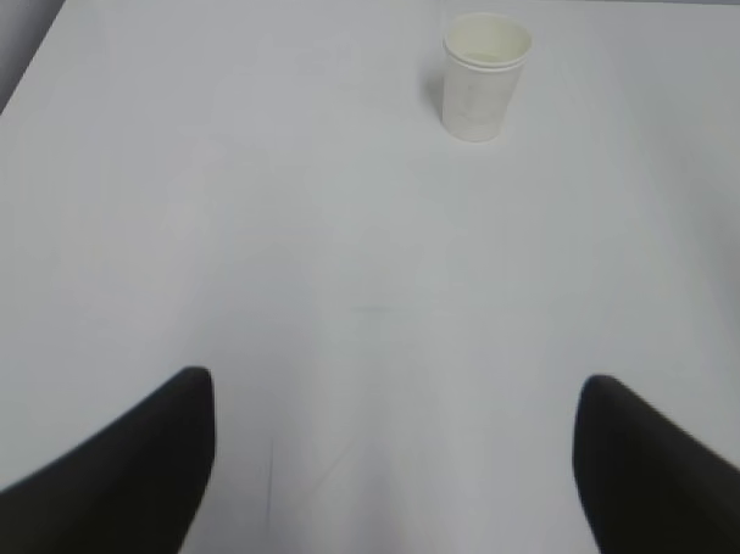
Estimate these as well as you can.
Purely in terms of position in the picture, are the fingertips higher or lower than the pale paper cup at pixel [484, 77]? lower
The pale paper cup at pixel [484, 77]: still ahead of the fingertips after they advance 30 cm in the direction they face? yep
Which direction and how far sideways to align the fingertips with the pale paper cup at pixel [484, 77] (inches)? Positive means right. +2.6
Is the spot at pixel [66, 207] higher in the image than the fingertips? yep
